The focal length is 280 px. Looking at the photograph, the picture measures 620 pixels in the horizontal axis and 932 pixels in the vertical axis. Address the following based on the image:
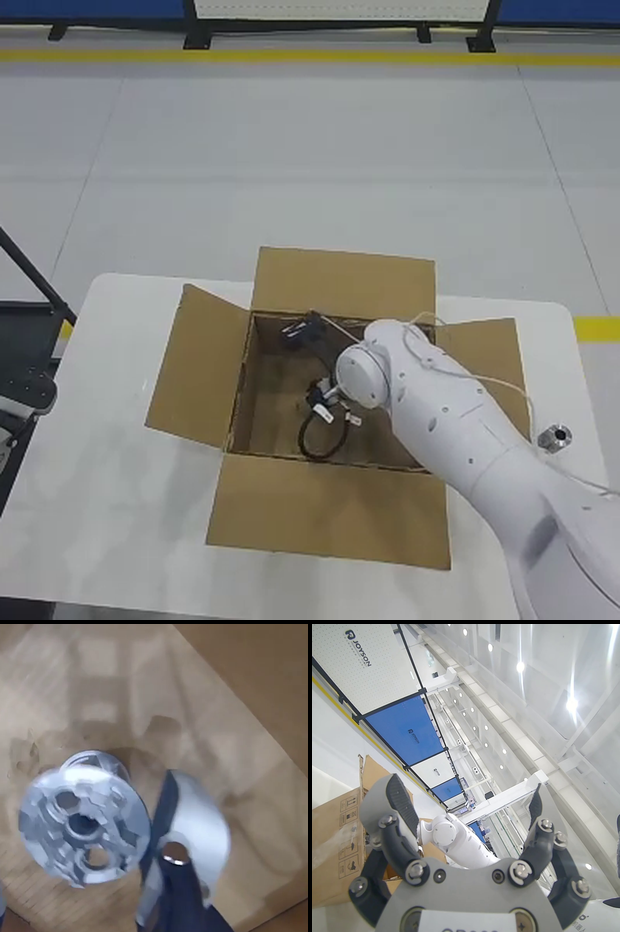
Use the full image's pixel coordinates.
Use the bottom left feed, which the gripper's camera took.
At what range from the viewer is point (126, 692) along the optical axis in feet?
0.522

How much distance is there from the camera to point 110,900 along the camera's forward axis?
0.213 meters

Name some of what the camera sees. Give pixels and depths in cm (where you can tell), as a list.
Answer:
- box floor [66,663]: 14.9 cm
- silver metal spool [84,832]

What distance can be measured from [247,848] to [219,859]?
12.1cm

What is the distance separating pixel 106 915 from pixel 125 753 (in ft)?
0.436

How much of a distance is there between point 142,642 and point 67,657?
0.042m

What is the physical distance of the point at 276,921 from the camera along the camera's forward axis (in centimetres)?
22.6

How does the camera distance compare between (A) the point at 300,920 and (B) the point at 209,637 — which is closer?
(B) the point at 209,637

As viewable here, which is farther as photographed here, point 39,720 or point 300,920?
point 300,920

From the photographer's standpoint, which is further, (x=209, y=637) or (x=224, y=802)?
(x=224, y=802)

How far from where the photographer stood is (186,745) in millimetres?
175

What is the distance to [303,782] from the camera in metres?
0.191

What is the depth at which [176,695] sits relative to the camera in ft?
0.537

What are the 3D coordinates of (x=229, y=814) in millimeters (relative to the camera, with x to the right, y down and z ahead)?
(45, 25, 194)

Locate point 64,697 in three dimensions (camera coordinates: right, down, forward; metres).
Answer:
(-0.052, -0.045, 0.155)

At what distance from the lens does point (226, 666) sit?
0.148m

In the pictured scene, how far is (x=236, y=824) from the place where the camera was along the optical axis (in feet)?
0.648

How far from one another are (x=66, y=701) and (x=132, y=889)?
143mm
